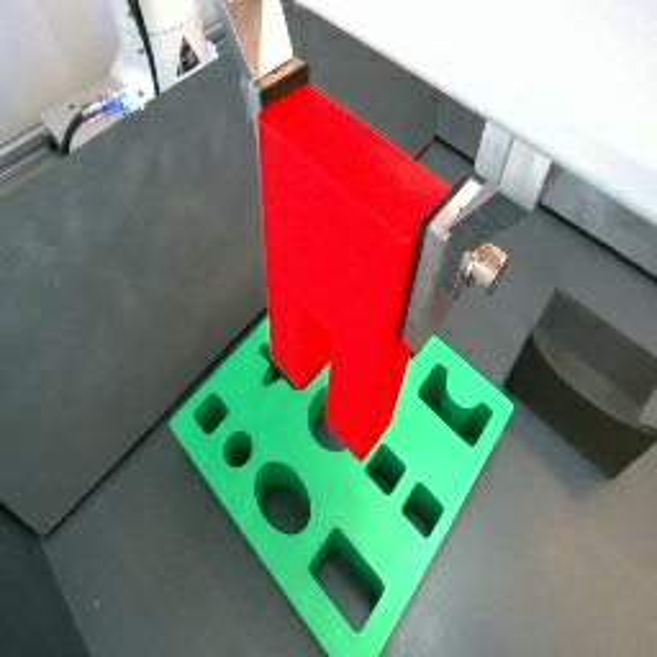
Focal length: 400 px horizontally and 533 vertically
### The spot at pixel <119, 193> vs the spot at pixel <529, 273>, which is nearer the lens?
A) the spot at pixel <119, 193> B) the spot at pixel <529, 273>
A

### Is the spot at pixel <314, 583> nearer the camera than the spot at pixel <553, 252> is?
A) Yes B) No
A

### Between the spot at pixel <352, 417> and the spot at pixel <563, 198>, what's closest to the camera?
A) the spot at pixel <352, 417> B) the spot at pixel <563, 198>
A

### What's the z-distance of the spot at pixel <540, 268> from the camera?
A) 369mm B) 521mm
B

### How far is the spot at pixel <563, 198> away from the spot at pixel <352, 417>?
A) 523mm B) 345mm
A

